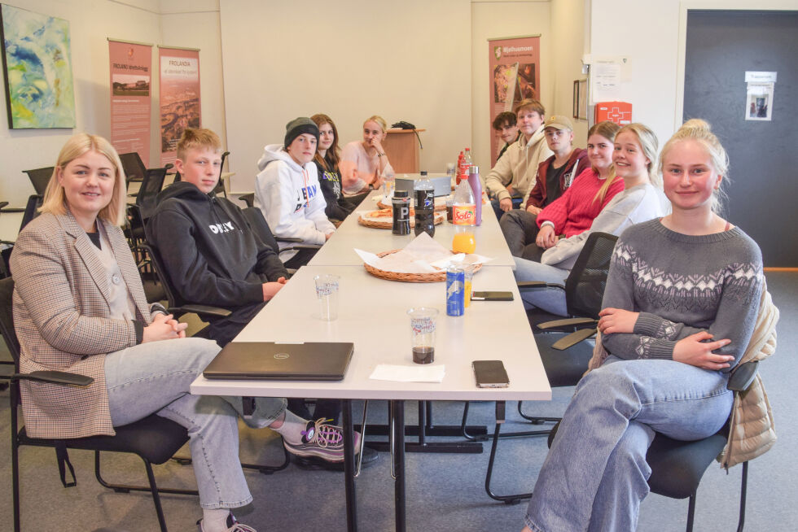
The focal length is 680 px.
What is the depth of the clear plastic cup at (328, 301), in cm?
194.3
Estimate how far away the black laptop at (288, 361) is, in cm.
160.0
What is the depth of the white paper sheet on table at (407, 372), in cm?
155.8
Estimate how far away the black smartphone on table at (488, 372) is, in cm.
151.5
